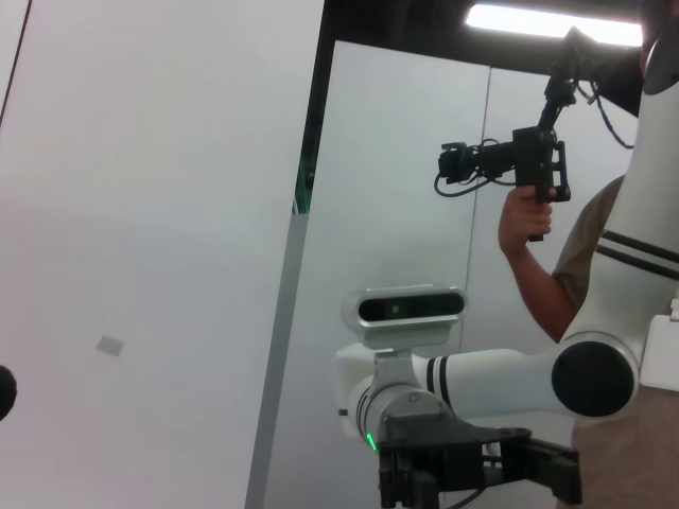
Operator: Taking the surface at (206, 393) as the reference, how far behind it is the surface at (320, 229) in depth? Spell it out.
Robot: fifty-seven centimetres
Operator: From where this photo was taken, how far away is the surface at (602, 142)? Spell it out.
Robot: one hundred forty-eight centimetres
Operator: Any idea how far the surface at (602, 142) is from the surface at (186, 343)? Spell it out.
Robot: one hundred nine centimetres
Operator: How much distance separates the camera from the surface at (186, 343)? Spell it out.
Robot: eighty-five centimetres
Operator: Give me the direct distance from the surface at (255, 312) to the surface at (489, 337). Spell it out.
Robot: seventy-two centimetres
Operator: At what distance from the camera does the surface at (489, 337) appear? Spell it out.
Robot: one hundred forty-two centimetres
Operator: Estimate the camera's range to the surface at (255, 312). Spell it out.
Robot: eighty-six centimetres
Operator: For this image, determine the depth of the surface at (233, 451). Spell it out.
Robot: eighty-four centimetres
